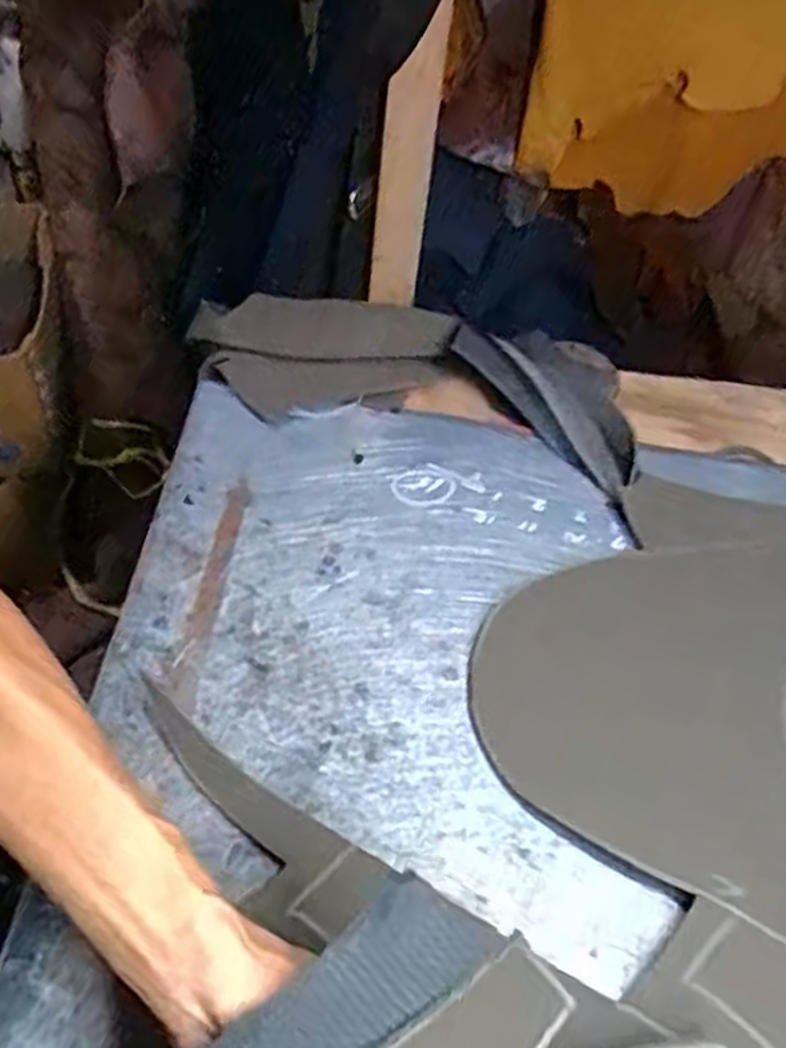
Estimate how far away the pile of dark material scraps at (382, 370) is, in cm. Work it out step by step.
Edge pixels: (191, 323), (634, 437)
Real size ~ 36.4 cm
Apparent size = sqrt((634 - 191)**2 + (437 - 323)**2) = 457 px
Focal length ~ 880 px
Depth = focal length * real size / apparent size = 880 * 36.4 / 457 = 70.1 cm
